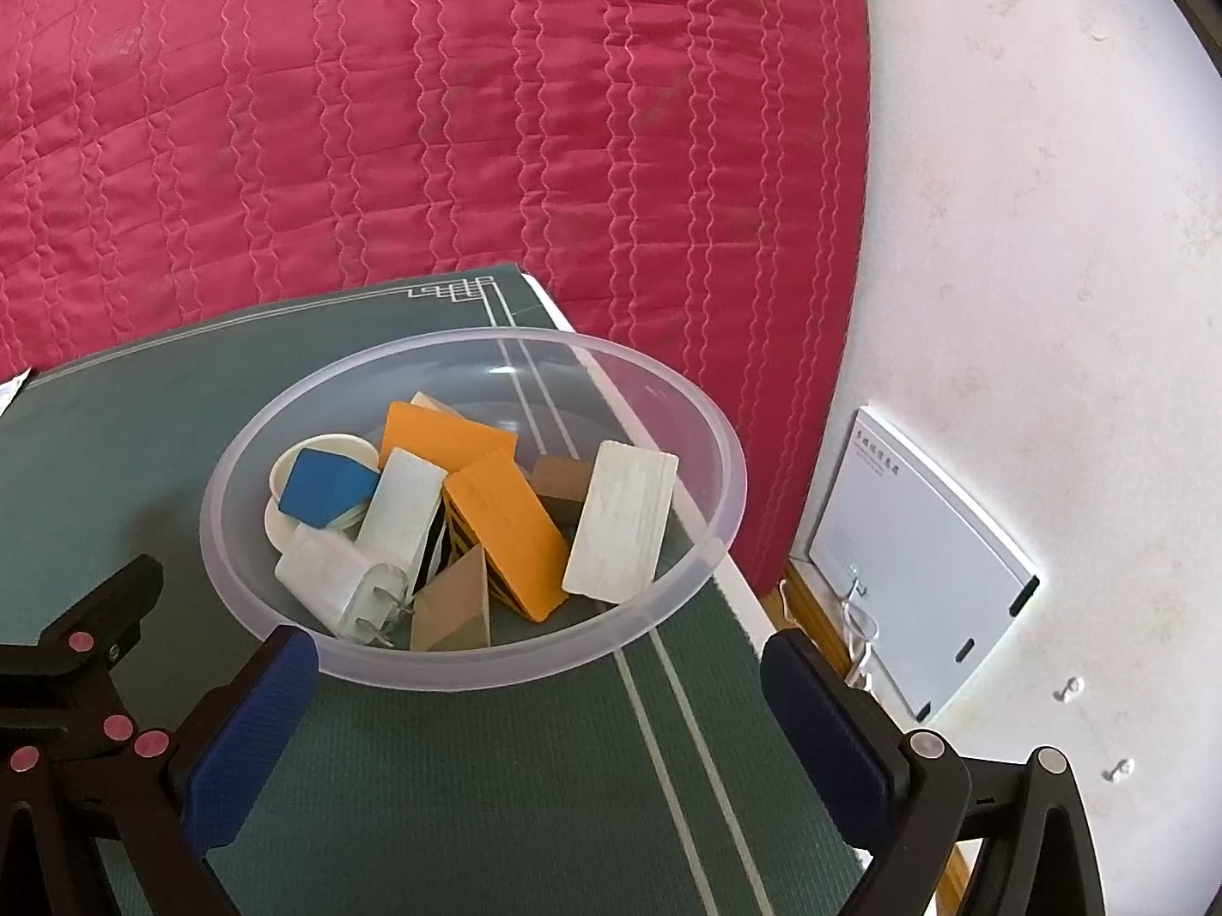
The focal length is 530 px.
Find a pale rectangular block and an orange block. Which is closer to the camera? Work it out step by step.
Pale rectangular block: at (618, 538), depth ≈ 18.0 cm
Orange block: at (451, 441), depth ≈ 21.7 cm
Compare the depths: 18.0 < 21.7
Closer: pale rectangular block
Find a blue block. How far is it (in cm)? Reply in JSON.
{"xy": [327, 484], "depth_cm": 18.5}
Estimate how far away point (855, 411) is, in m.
0.744
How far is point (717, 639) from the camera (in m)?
0.172
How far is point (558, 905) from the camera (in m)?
0.105
